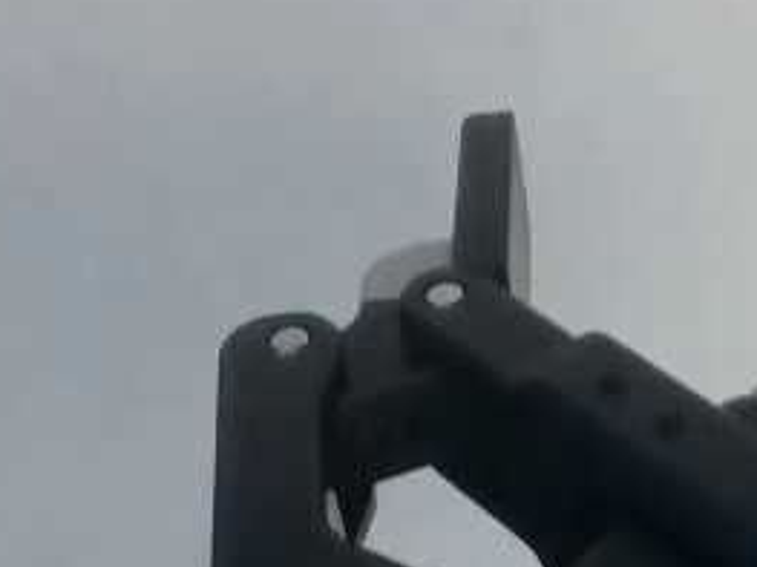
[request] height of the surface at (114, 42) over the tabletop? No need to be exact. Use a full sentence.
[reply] Relative to the tabletop, the height of the surface at (114, 42) is 0 cm.
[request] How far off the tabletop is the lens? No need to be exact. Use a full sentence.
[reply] The camera is 44 cm above the tabletop.
